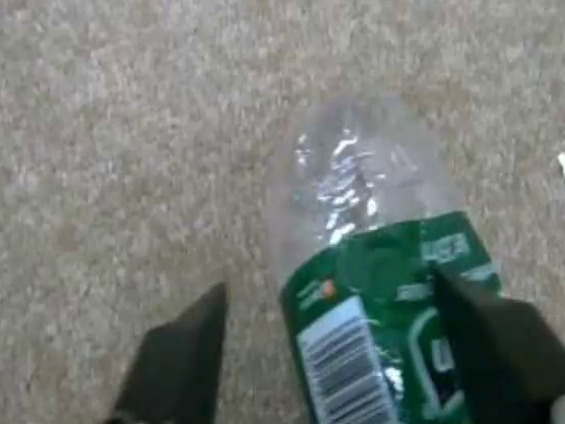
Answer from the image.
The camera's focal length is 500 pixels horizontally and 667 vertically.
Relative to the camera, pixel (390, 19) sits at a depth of 21.6 cm.
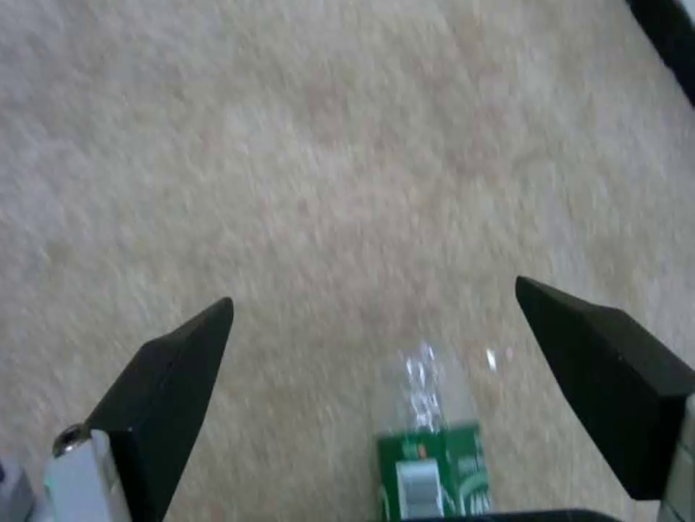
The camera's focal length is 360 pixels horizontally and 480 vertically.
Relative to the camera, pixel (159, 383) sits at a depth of 8.3 cm.
